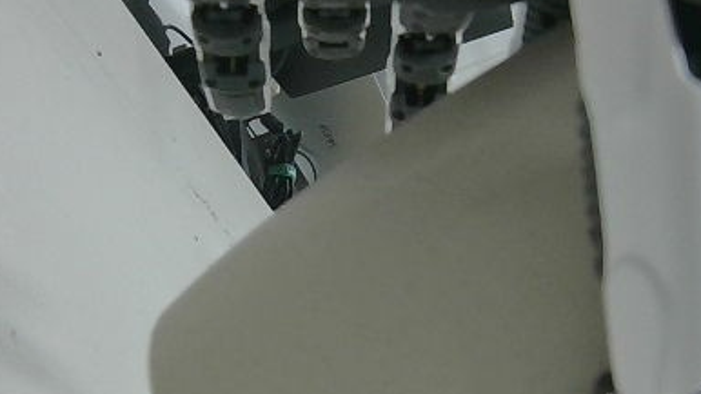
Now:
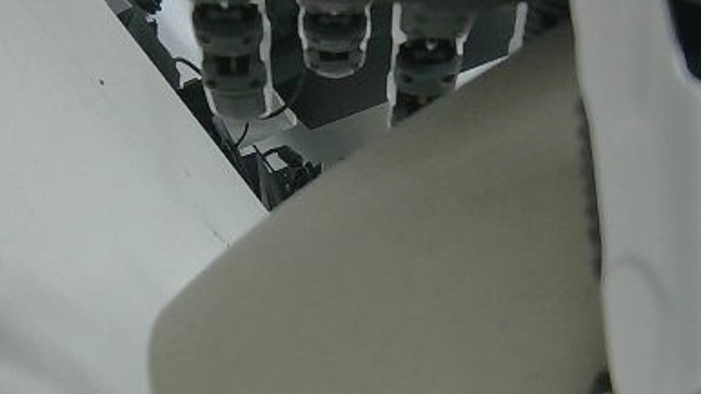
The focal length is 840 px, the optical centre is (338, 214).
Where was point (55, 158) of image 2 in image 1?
[56, 124]
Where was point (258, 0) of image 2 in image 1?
on the gripper
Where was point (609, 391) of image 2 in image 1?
on the gripper
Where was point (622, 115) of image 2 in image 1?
on the gripper
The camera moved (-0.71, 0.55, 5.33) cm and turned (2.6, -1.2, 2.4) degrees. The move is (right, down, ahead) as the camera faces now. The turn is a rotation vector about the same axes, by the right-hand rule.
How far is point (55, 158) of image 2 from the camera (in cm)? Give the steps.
In image 1: (56, 124)
Lens distortion: small
Without the rotation = (56, 124) rotated by (-2.6, 1.2, -2.4) degrees = (74, 174)
Disparity in x = 74 - 55 = 19 px
Pixels from centre = 74 - 338 = -264 px
Depth = (focal length * move right - pixels from centre * move ahead) / disparity = (840 * (-0.71) - (-264) * 5.33) / 19 = (-596.4 - (-1407.12)) / 19 = 810.72 / 19 = 42.7 cm
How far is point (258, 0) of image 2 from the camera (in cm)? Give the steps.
In image 1: it moves with the camera, so can't triangulate
Depth: about 16.4 cm
